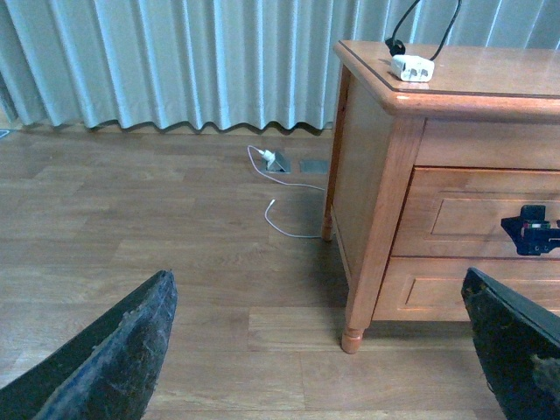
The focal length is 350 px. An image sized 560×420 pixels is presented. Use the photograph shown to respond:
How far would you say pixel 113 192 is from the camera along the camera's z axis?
1168mm

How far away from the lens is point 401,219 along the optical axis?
18.93 inches

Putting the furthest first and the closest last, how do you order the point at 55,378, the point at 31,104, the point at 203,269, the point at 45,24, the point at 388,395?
the point at 31,104 → the point at 45,24 → the point at 203,269 → the point at 388,395 → the point at 55,378

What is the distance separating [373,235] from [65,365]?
1.527ft

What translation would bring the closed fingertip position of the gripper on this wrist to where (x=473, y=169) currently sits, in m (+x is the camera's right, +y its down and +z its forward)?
(0.238, -0.080, 0.339)

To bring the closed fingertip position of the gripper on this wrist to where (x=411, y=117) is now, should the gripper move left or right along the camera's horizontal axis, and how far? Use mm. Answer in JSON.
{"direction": "right", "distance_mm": 142}

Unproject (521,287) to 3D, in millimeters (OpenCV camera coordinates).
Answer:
(390, 117, 559)

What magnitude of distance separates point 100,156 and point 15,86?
1.655 feet

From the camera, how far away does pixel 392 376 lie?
645 millimetres

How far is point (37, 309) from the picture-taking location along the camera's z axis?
0.756 m

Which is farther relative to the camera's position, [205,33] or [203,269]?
[205,33]

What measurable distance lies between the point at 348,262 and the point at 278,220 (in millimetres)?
426

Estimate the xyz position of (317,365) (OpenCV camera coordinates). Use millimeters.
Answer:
(72, 285, 662)

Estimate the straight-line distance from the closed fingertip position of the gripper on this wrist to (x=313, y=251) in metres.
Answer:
0.855

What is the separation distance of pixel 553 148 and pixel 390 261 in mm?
249

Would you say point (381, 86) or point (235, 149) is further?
point (235, 149)

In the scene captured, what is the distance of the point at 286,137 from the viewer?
162.0 cm

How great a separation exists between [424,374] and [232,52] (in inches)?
52.97

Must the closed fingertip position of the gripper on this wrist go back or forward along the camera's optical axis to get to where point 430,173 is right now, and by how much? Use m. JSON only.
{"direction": "forward", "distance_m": 0.340}

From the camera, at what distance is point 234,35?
4.624ft

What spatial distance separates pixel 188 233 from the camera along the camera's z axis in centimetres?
100.0

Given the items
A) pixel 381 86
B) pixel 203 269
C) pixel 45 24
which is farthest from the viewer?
pixel 45 24

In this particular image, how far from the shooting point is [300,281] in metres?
0.853

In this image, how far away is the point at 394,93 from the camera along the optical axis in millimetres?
380

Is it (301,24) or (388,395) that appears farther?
(301,24)

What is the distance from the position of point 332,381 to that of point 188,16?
1380 mm

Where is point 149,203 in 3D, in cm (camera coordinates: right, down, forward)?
(-41.7, -3.8, 111.6)
